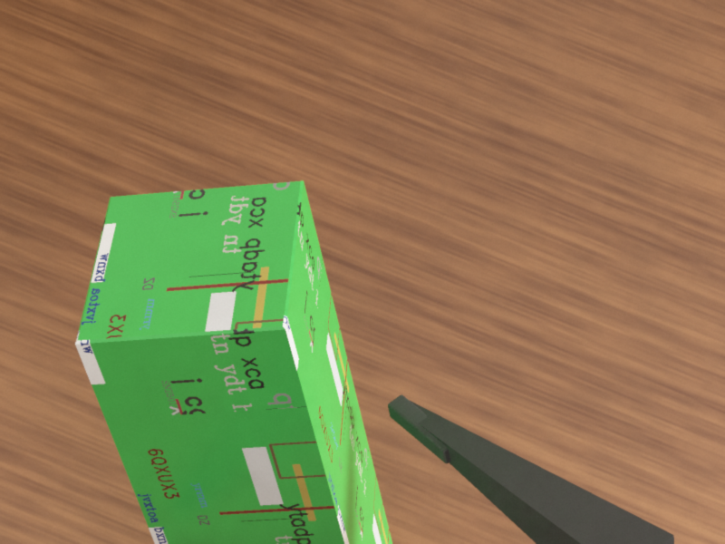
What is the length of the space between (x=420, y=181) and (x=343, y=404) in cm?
24.5

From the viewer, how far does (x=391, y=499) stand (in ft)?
2.69

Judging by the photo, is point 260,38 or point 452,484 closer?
point 452,484

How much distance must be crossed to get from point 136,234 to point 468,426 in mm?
289

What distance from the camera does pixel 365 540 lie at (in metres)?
0.67

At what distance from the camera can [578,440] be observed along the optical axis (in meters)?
0.83

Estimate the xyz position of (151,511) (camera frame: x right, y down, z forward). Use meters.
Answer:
(-0.073, 0.084, 0.615)

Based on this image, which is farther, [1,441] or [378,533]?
[1,441]

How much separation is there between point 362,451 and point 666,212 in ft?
0.86

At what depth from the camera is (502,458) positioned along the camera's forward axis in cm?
61.6

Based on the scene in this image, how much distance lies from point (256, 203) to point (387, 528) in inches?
7.52

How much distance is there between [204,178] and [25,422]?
5.74 inches

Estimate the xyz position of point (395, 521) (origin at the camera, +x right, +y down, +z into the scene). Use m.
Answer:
(0.015, 0.116, 0.819)

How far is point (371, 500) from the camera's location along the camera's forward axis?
686mm

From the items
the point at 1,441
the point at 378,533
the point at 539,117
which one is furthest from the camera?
the point at 539,117

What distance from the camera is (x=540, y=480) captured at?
0.60 meters

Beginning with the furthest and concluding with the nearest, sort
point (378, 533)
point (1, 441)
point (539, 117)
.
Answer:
point (539, 117) → point (1, 441) → point (378, 533)

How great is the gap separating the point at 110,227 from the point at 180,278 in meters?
0.04

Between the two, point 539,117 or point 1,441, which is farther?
point 539,117

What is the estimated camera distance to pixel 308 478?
0.60m

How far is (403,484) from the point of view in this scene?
2.702 ft

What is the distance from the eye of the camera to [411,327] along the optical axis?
0.84 m

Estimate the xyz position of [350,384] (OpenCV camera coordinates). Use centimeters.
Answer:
(-0.5, 4.2, 65.8)
